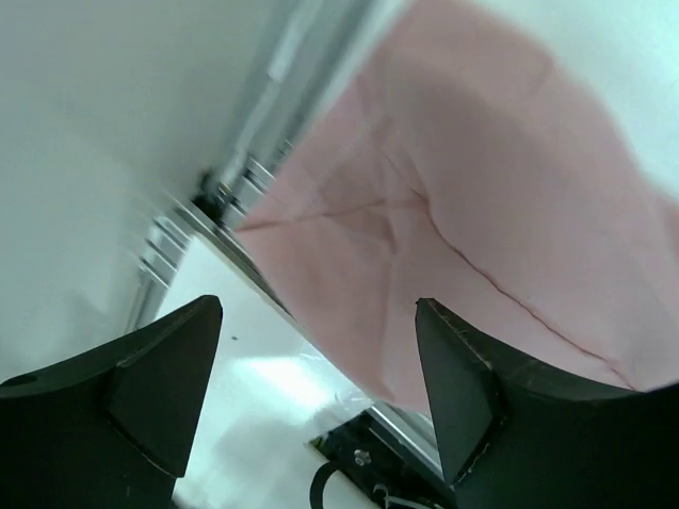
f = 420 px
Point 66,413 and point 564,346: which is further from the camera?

Point 564,346.

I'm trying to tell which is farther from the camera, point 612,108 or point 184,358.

Point 612,108.

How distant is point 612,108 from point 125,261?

Around 14.9 in.

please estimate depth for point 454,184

Around 8.2 in.

